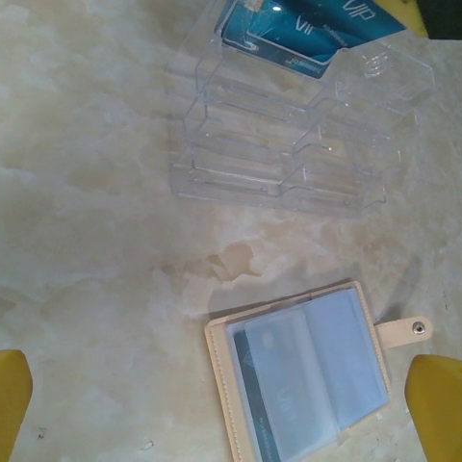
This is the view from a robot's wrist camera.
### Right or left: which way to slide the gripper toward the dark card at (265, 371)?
right

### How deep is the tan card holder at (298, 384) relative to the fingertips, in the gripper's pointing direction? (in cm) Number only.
12.4

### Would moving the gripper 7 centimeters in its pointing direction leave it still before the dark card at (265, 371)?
yes

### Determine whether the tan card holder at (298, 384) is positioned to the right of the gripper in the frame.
yes

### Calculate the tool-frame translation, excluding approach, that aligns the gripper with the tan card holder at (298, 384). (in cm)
right by 5.7 and down by 14.0

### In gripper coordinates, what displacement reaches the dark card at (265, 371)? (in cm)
right by 3.2, down by 12.3 and forward by 12.0

